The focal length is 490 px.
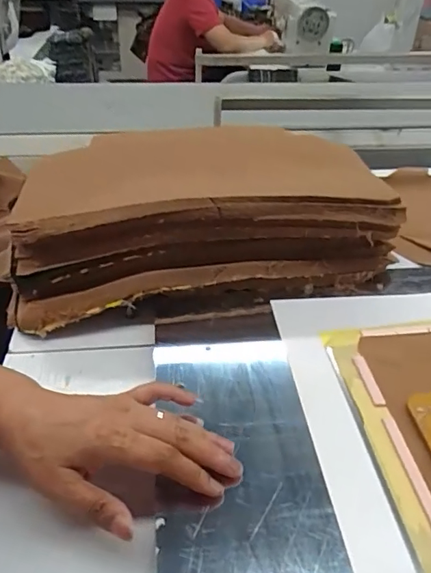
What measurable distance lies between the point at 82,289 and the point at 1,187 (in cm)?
51.3

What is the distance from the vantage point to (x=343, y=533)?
326 mm

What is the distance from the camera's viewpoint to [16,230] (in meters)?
0.478

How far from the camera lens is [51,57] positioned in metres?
1.447

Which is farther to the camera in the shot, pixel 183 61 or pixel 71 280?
pixel 183 61

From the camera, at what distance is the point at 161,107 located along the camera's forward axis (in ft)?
4.236

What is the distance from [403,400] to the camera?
413mm

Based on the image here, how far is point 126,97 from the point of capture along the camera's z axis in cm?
129.7

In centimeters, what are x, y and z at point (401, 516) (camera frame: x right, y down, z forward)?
(12.9, 16.0, 33.7)

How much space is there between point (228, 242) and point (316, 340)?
5.40 inches

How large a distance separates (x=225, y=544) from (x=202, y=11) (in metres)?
2.039

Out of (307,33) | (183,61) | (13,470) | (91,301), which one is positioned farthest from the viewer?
(183,61)

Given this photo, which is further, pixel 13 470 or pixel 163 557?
pixel 13 470

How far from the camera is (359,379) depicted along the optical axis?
435mm

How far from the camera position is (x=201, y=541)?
0.319 meters

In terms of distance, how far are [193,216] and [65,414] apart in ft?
0.776

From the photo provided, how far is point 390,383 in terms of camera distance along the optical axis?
429 mm

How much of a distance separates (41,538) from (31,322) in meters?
0.221

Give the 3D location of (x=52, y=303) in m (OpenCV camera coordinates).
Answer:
(-0.166, 0.017, 0.491)

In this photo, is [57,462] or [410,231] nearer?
[57,462]

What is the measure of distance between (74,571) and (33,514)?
0.174 ft

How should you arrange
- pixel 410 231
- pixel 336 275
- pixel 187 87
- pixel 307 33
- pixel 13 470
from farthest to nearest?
pixel 307 33, pixel 187 87, pixel 410 231, pixel 336 275, pixel 13 470

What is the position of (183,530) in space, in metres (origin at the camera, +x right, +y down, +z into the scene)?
(-0.021, 0.164, 0.323)
